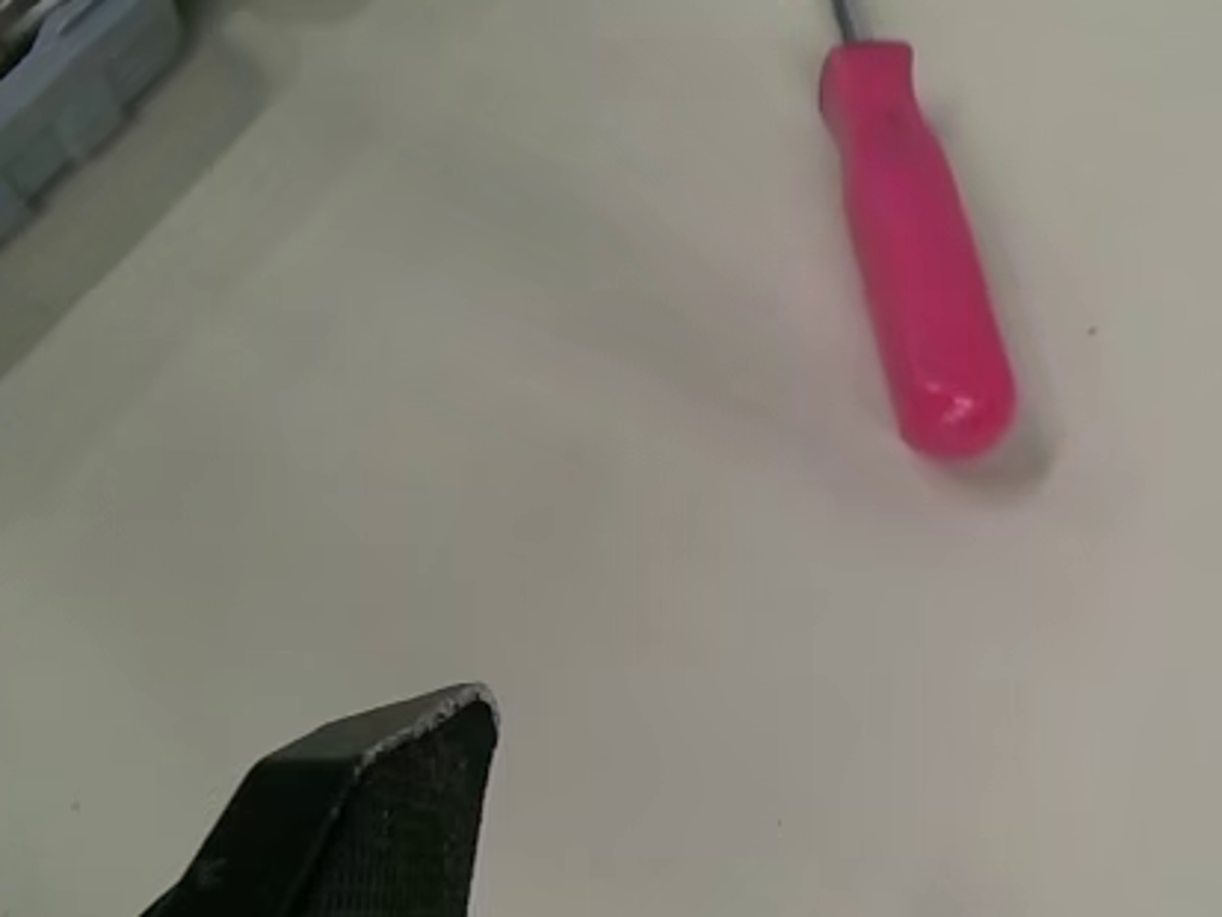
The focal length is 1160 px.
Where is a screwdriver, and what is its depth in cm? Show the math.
Position in the image: (915, 252)
Edge pixels: (844, 198), (950, 171)
Size in pixels = √((950 − 844)² + (198 − 171)²) = 109 px
Real size ≈ 2.0 cm
Distance = focal length × real size ÷ size in pixels = 1160 × 2.0 ÷ 109 = 21.3 cm
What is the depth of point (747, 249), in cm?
22.0
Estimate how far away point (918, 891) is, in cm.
18.3
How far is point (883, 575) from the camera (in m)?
0.20
